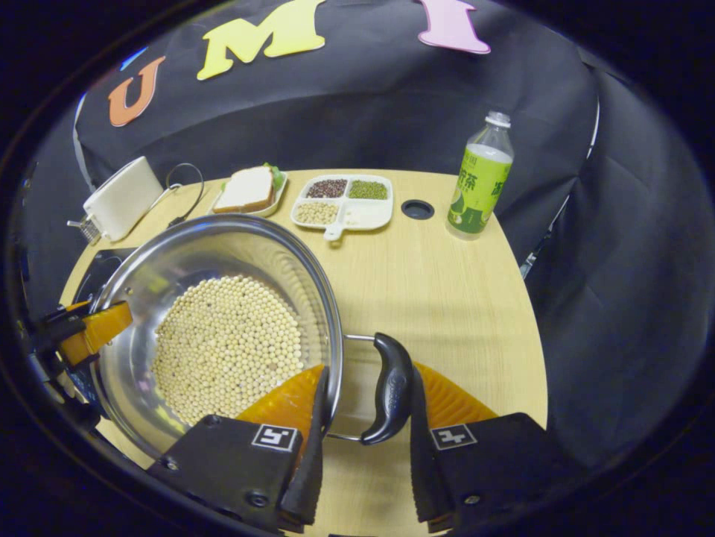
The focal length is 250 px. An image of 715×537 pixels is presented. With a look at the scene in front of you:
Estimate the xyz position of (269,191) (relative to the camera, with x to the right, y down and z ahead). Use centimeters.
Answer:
(-15.6, -15.5, 38.6)

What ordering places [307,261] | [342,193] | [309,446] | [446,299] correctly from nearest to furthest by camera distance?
1. [309,446]
2. [307,261]
3. [446,299]
4. [342,193]

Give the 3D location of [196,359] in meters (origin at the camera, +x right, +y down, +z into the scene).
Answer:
(-0.168, 0.105, 0.190)

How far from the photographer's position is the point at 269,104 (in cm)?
43.4

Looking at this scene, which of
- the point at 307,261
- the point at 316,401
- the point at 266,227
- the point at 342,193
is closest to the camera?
the point at 316,401

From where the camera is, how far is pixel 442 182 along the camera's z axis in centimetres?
44.7

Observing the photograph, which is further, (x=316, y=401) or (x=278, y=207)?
(x=278, y=207)

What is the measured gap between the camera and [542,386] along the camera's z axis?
7.13 inches

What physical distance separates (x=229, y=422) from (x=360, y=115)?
0.63 meters

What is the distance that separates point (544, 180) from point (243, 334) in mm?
803

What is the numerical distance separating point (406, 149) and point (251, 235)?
0.50m

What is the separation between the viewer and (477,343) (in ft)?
0.75

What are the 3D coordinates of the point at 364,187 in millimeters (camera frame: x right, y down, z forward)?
(12, -165, 410)

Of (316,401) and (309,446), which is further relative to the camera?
(316,401)

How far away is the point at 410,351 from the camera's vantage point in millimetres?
231

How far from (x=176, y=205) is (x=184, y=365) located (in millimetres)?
477

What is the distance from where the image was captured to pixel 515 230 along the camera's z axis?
666 millimetres

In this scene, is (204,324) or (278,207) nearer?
(204,324)

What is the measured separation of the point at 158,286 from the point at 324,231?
251 mm

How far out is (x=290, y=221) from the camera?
378 mm

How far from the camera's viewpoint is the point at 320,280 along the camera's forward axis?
156 mm

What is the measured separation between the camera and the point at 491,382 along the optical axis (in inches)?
7.76

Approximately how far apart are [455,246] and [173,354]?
0.40 meters
